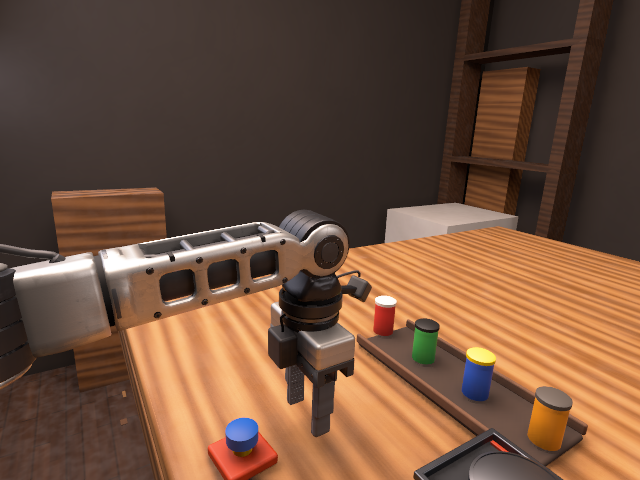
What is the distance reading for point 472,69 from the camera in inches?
105.19

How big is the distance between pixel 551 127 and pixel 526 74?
1.216ft

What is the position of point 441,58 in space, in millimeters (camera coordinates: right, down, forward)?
(805, -1202, 2636)

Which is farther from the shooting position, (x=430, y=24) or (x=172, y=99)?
(x=430, y=24)

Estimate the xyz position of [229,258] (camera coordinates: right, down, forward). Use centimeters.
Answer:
(-7.7, 1.6, 34.1)

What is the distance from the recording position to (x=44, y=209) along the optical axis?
1698mm

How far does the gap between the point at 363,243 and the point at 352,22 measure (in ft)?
4.362

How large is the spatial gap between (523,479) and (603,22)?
2464 mm

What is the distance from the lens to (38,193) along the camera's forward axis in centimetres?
167.3

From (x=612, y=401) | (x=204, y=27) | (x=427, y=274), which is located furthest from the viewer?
(x=204, y=27)

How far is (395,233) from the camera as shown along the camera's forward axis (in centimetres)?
255.1

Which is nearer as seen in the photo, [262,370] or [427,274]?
[262,370]

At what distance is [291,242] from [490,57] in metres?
2.611

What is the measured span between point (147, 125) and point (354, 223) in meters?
1.348

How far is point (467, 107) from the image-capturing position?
2.738 metres

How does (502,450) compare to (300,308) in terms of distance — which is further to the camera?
(502,450)

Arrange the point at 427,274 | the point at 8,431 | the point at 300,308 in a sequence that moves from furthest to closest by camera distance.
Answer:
the point at 8,431, the point at 427,274, the point at 300,308

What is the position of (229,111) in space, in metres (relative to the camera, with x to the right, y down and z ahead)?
(-0.455, -0.646, 2.001)

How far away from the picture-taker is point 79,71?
1641mm

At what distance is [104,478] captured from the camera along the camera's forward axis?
1.319 metres

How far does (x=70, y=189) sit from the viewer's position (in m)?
1.729

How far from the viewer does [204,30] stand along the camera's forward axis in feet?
6.061

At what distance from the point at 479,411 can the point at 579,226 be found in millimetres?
2384
